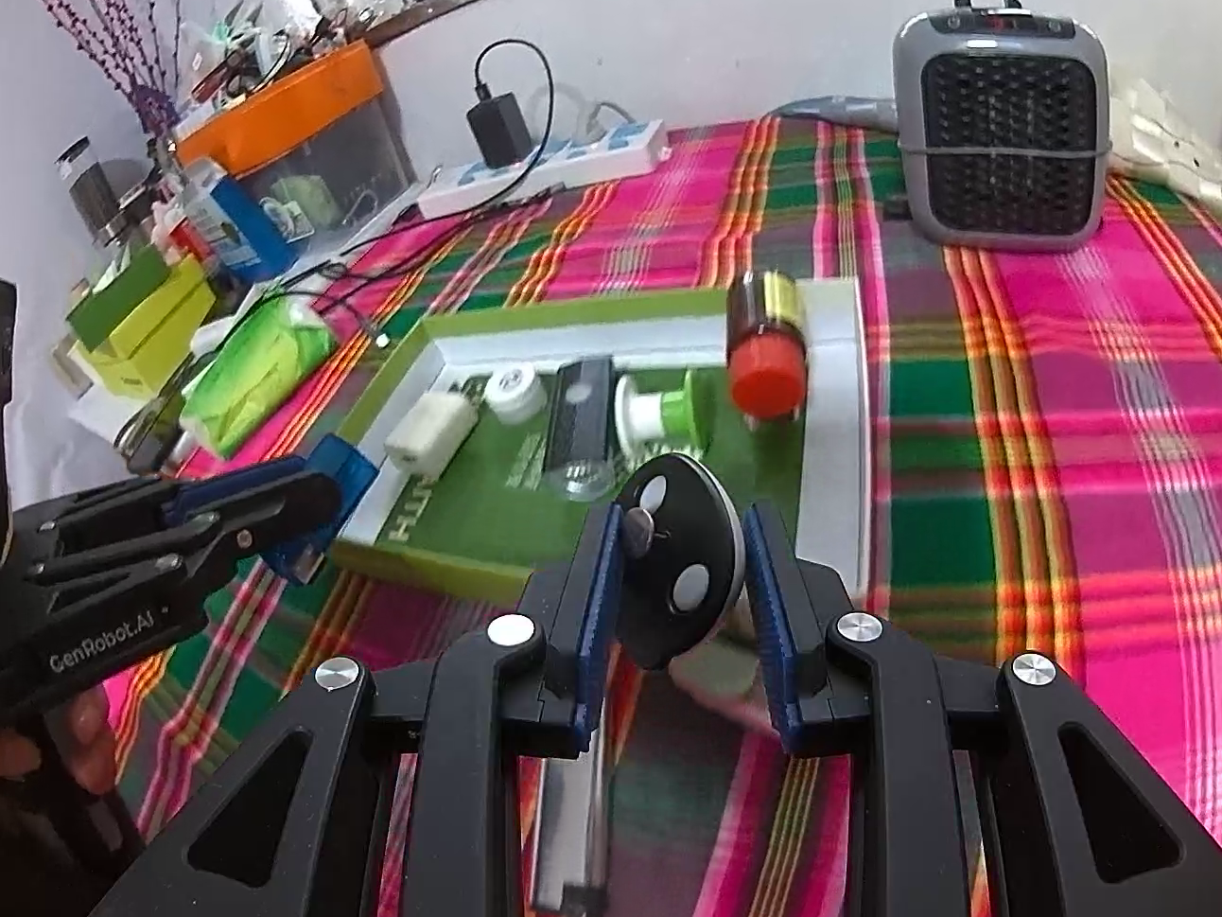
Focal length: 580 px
Operator: how wide would u say the red cap seen at (767, 365) is
In cm, please. Digits only.
Robot: 3
Operator: Tell me how far it is between the grey heater seen at (999, 92) and the red cap seen at (767, 365). In cm, please. Digits only.
Robot: 18
